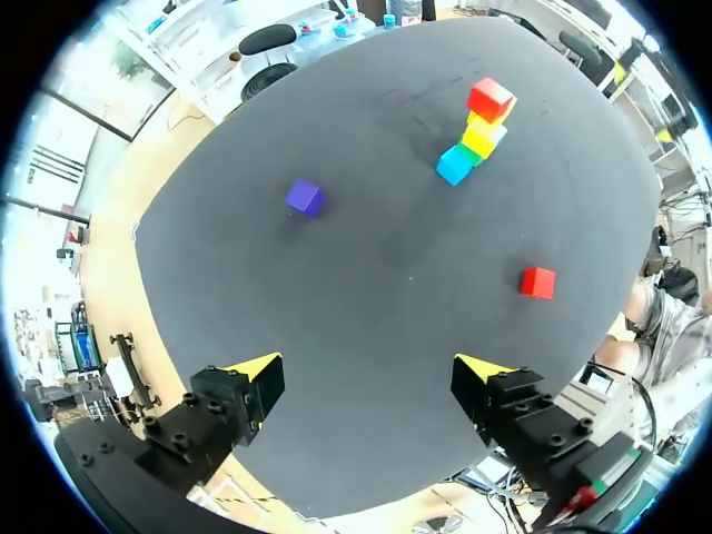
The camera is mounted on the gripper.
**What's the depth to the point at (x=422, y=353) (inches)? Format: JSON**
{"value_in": 9.5}

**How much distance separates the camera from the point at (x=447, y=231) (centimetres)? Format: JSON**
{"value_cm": 24.8}

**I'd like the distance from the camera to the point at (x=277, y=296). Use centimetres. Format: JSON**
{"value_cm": 26.4}

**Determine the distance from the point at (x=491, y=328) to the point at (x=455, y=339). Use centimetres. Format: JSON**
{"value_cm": 4.4}

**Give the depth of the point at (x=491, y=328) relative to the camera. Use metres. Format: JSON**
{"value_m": 0.233}

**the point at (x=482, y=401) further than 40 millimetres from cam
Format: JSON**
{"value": true}

